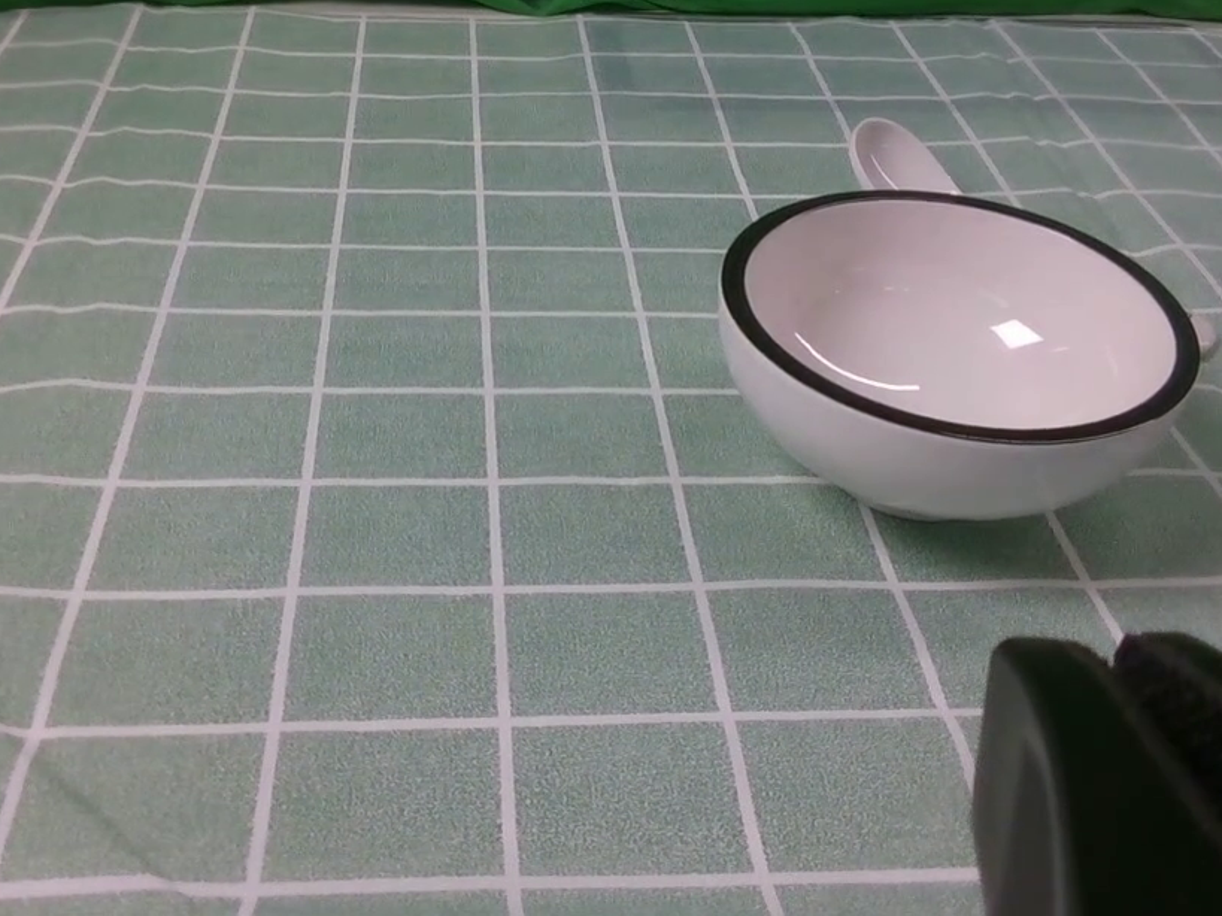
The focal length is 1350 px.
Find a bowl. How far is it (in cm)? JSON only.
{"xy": [963, 354], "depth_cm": 36.3}
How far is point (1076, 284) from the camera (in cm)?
35.9
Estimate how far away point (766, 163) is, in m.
0.504
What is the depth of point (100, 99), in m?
0.515
